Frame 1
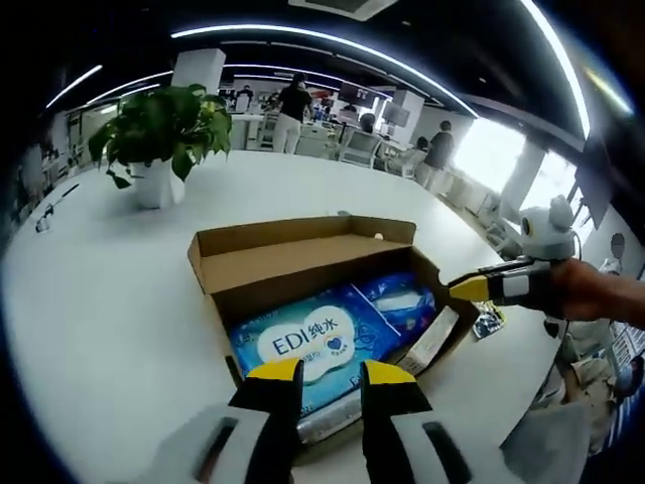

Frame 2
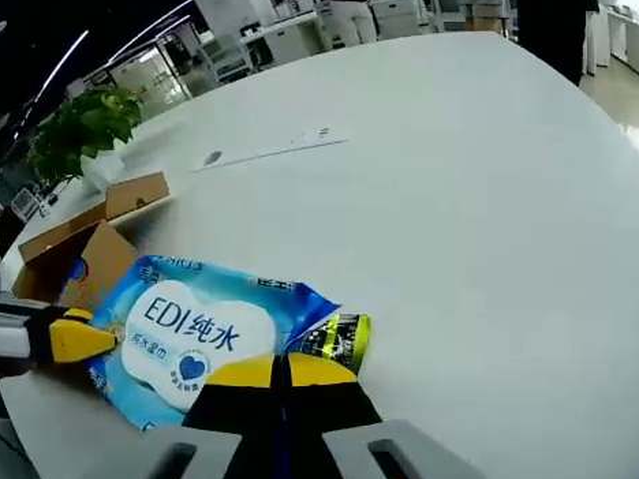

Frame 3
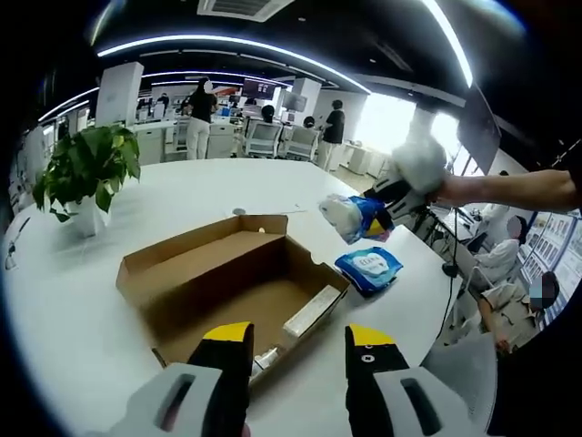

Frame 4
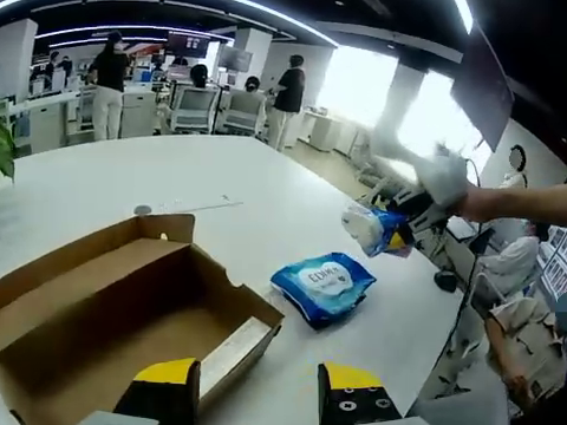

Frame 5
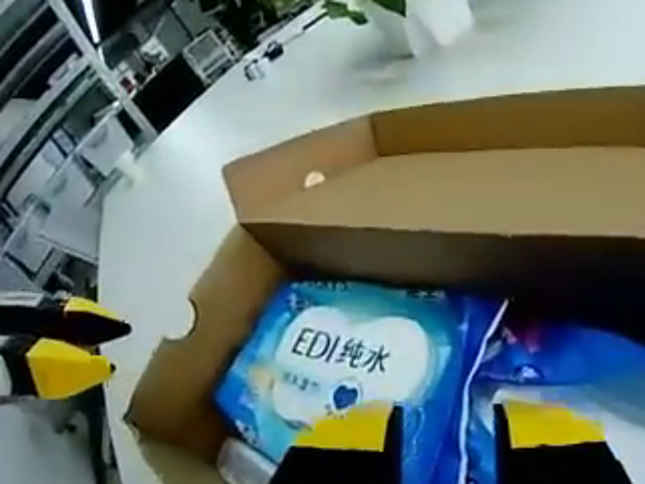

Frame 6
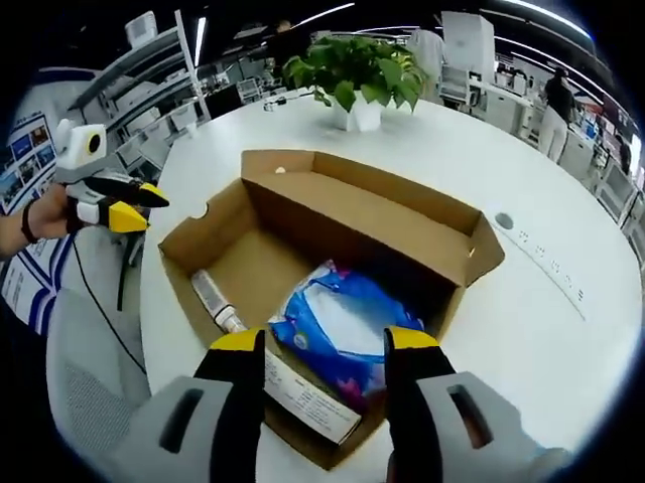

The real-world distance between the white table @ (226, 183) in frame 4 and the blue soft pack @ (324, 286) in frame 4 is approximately 0.43 m.
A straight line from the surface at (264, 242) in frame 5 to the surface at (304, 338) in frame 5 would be 0.07 m long.
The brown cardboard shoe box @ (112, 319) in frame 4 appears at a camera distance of 0.22 m.
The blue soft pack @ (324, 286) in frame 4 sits 0.38 m from the camera.
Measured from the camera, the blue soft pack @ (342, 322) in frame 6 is 0.16 m away.
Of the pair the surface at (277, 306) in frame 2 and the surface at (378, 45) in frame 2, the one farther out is the surface at (378, 45) in frame 2.
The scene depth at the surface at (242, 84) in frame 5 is 1.12 m.
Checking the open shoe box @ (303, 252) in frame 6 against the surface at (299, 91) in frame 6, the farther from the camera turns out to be the surface at (299, 91) in frame 6.
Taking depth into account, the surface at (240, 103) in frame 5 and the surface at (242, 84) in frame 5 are 0.19 m apart.
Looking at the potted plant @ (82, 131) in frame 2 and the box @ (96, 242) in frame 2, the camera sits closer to the box.
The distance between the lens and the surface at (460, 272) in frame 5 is 0.17 m.
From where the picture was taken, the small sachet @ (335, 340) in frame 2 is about 0.20 m away.
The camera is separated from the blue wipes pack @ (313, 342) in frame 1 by 0.21 m.
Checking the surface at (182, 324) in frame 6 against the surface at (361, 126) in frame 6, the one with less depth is the surface at (182, 324) in frame 6.
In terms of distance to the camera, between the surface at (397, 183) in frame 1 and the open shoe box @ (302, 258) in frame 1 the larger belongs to the surface at (397, 183) in frame 1.
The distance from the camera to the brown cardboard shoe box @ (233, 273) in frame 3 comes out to 0.29 m.
